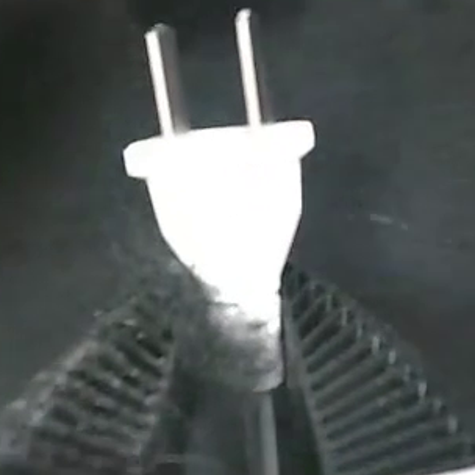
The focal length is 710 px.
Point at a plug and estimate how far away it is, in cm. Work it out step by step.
Position in the image: (224, 182)
Edges: (148, 185), (301, 206)
Span in pixels = √((301 - 148)² + (206 - 185)²) = 154 px
Real span ≈ 2.3 cm
Depth = focal length × real span / span in pixels = 710 × 2.3 / 154 = 10.6 cm
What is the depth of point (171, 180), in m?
0.105
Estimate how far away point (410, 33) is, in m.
0.130
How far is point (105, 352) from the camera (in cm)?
9.7
